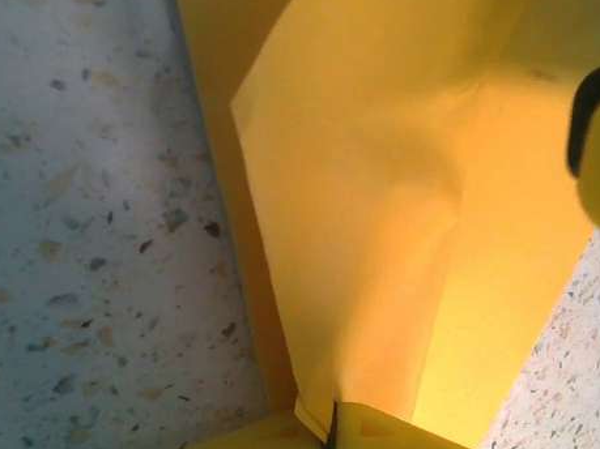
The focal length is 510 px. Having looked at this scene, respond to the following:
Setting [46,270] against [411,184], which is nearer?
[46,270]

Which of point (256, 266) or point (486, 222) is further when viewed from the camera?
point (486, 222)

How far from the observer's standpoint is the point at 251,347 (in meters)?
0.081

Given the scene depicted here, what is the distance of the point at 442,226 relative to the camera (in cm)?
9.2

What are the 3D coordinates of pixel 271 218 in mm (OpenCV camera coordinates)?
(-4, -1, 75)

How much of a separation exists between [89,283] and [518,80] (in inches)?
3.17

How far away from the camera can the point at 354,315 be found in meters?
0.086

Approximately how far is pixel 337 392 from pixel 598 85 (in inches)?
2.37

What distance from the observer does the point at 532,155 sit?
0.324ft

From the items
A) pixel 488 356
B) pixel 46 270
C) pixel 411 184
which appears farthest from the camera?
pixel 488 356

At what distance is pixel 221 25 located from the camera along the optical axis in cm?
6.5

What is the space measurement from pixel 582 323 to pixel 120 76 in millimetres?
121

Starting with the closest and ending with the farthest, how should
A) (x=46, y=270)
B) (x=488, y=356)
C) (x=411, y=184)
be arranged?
(x=46, y=270)
(x=411, y=184)
(x=488, y=356)

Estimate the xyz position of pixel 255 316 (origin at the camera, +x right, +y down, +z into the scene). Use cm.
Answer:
(-0.7, 1.4, 8.0)

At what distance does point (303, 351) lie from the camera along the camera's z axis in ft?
0.263

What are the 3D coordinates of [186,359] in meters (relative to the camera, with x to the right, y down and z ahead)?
(-0.017, 0.020, 0.077)

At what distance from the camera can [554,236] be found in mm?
109

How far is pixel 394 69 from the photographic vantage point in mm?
78

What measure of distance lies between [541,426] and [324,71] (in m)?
0.113

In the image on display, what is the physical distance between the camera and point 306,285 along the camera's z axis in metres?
0.080

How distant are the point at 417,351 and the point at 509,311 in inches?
1.08
